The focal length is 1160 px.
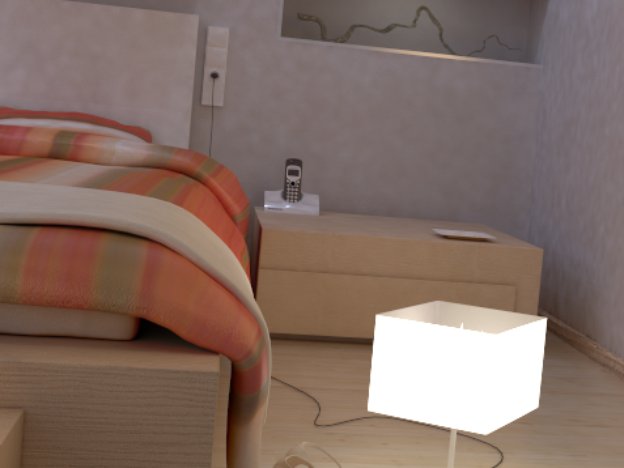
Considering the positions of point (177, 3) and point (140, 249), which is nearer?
point (140, 249)

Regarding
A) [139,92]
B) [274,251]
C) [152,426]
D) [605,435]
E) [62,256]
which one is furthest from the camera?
[139,92]

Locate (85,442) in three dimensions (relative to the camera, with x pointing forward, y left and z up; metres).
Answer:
(1.35, 0.25, -0.23)

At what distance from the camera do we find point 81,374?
134 centimetres

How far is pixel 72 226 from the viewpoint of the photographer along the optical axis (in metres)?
1.56

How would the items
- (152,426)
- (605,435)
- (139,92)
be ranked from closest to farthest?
(152,426) < (605,435) < (139,92)

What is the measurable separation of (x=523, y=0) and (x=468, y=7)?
0.23 meters

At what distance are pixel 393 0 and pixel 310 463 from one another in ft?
10.1

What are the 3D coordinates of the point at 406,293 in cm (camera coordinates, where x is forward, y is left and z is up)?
(348, -28, -18)

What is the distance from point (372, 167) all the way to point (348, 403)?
1766 millimetres

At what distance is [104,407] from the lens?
134 cm

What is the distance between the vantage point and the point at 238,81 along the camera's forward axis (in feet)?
14.2

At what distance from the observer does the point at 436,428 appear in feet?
8.45

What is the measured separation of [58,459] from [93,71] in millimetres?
2988

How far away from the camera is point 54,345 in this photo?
1.43 metres

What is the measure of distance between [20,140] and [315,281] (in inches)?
35.9

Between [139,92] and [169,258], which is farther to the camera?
[139,92]

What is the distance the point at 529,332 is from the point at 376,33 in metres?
2.79

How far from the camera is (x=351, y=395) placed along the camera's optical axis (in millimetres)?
2834

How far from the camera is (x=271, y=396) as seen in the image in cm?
277

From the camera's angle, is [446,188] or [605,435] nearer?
[605,435]

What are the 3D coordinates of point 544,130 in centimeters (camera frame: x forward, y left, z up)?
(432, -88, 39)

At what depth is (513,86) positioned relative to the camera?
4401 mm
